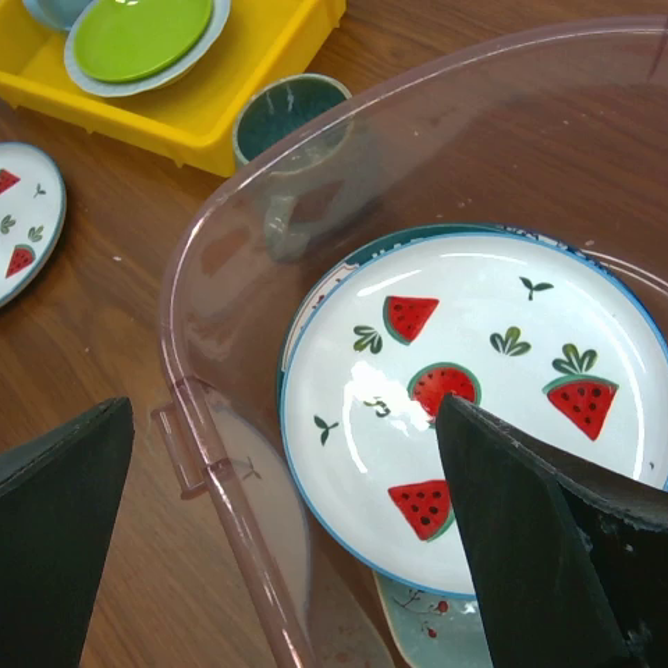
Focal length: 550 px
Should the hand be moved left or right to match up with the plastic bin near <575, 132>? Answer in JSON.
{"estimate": "right"}

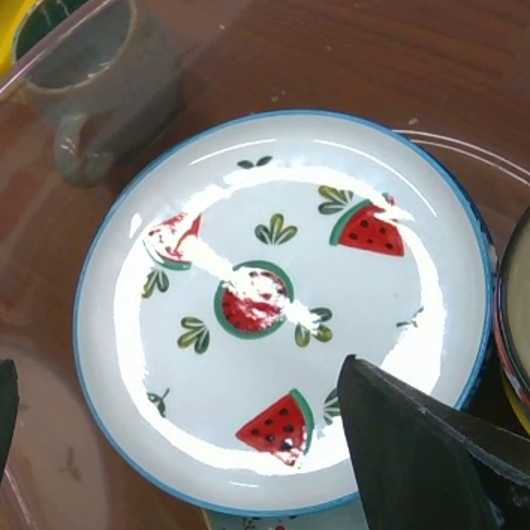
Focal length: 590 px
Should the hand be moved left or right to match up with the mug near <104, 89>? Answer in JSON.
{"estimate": "left"}

